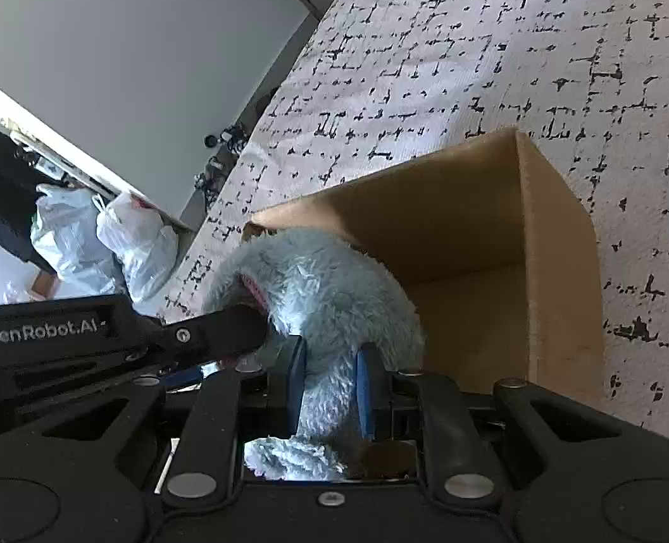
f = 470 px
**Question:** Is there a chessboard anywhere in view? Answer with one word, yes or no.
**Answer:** No

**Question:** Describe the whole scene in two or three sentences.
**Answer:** A black robotic gripper is positioned around a fluffy, pale blue-grey plush item at an open brown cardboard box. The box sits on a light surface with a dark, broken-line pattern, and a second black arm with lettering on it reaches in from the left. Whitish plastic bags and a plain wall are visible in the background.

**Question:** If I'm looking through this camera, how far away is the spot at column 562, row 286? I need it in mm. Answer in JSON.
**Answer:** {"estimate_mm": 143}

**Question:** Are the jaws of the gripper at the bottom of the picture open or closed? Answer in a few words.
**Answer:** Partly open

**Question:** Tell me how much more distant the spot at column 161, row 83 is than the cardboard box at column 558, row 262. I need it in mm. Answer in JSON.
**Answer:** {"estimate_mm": 1120}

